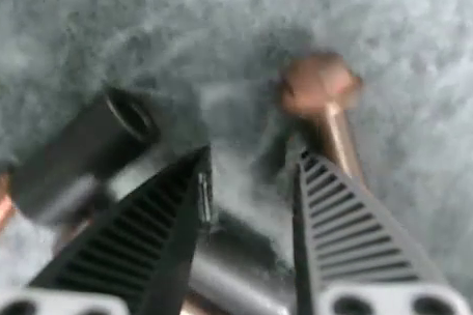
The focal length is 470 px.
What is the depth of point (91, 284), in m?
0.085
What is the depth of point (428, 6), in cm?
11.2
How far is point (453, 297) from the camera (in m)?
0.073
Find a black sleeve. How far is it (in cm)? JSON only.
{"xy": [83, 149], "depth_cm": 10.3}
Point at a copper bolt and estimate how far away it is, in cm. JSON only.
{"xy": [321, 86], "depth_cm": 10.9}
